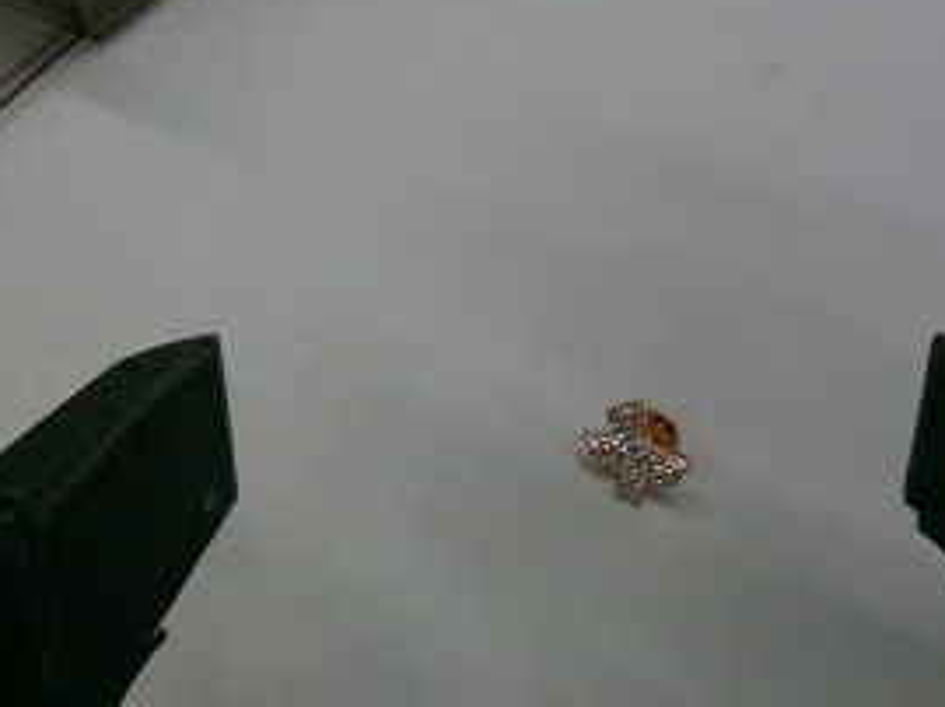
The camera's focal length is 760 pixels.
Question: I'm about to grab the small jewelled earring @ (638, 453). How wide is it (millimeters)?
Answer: 17 mm

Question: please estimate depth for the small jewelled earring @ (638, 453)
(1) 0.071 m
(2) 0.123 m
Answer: (2)

